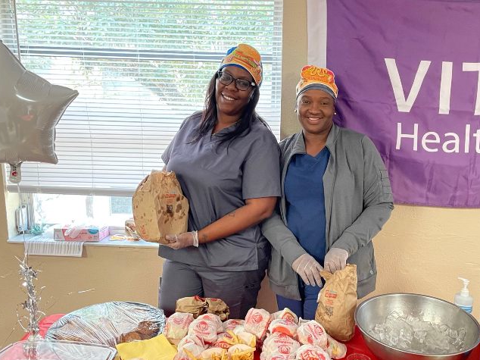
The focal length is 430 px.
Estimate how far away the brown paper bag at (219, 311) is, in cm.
143.5
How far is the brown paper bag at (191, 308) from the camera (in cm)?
139.8
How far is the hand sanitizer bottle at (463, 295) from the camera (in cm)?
149.0
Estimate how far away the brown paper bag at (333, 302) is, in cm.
135.7
